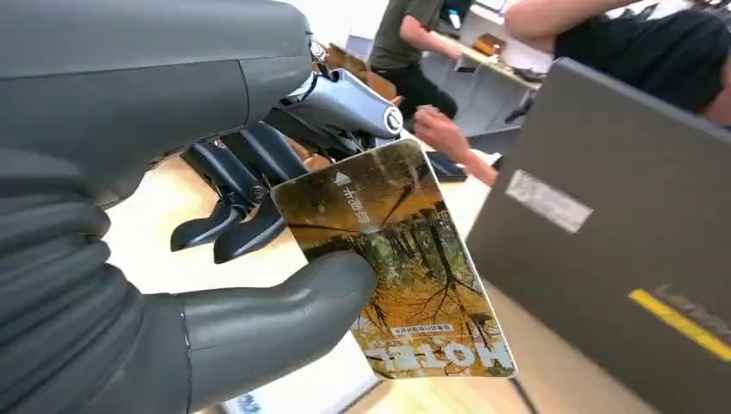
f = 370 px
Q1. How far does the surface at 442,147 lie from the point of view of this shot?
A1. About 28.4 inches.

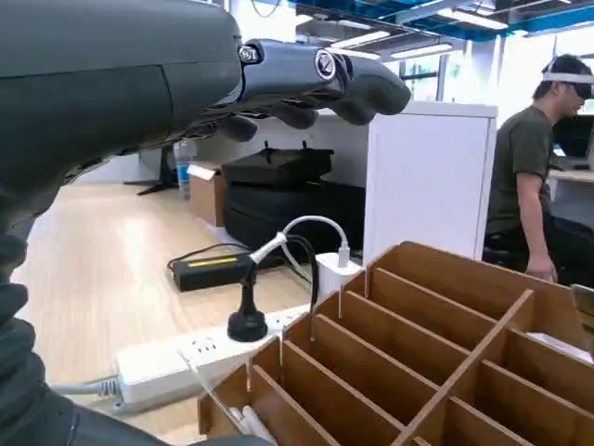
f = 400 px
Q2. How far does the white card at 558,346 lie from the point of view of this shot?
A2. About 7.4 inches.

